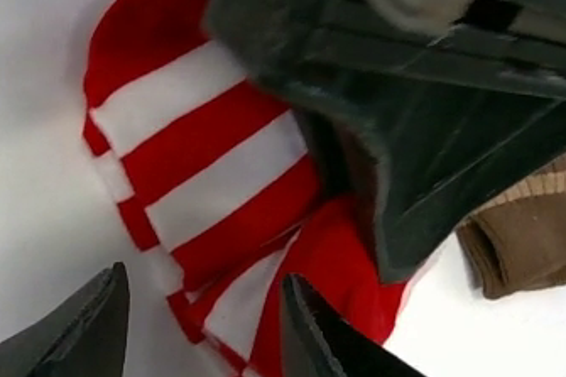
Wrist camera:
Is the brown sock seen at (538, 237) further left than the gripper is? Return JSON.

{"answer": false}

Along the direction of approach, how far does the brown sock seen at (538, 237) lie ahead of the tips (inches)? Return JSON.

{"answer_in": 2.5}

